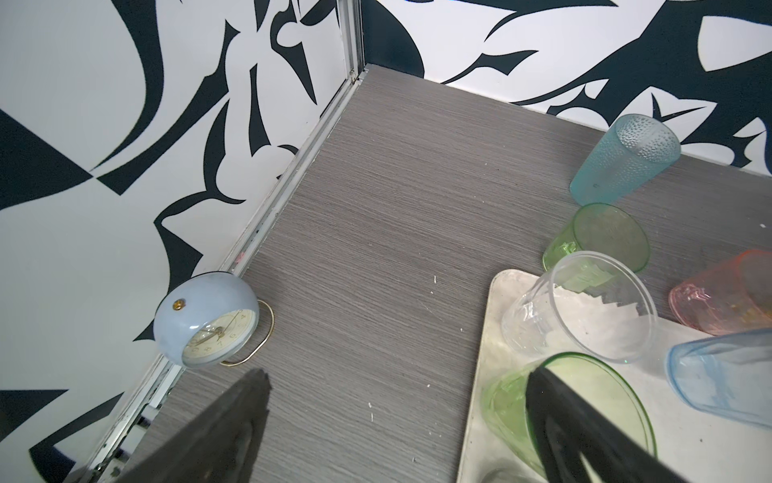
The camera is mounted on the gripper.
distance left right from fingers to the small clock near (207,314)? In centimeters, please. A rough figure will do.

Left: 17 centimeters.

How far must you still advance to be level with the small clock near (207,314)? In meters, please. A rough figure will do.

0.13 meters.

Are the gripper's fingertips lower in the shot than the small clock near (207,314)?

Yes.

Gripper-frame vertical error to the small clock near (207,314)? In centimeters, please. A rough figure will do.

Down: 9 centimeters.

